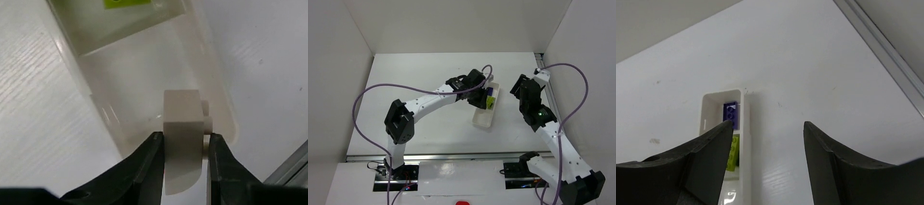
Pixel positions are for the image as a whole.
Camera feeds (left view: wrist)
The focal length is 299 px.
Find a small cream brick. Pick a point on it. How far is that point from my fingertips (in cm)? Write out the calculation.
Where the fingertips would meet: at (179, 140), depth: about 14.9 cm
Small cream brick: at (181, 121), depth: about 13.3 cm
Forward = object depth - fingertip depth = 13.3 - 14.9 = -1.6 cm
Right of the fingertips: about 0.1 cm
Down from the fingertips: about -1.0 cm
Total distance = sqrt(forward^2 + right^2 + down^2) = sqrt((-1.6)^2 + 0.1^2 + (-1.0)^2) = 1.9 cm
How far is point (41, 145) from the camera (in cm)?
25.4
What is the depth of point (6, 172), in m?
0.251
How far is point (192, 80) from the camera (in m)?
0.280
